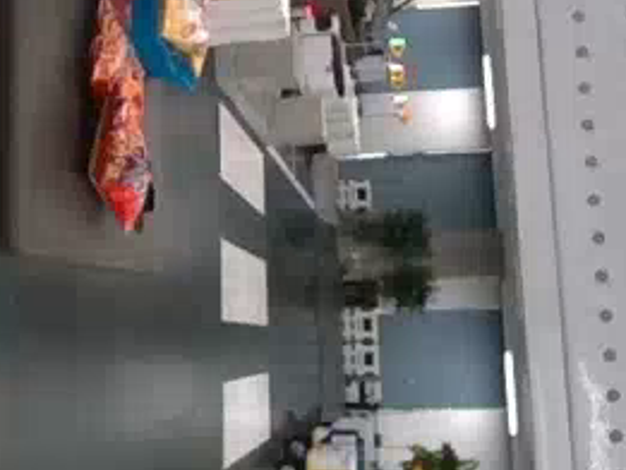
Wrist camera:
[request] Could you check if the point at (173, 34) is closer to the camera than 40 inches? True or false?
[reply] false
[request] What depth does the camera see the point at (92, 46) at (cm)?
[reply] about 139.8 centimetres
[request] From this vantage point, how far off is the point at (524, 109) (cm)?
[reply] about 41.0 centimetres
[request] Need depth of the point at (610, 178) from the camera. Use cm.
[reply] about 40.5 centimetres
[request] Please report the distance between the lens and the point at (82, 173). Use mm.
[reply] about 1354 millimetres
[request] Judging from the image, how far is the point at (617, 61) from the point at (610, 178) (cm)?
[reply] about 5.1 centimetres
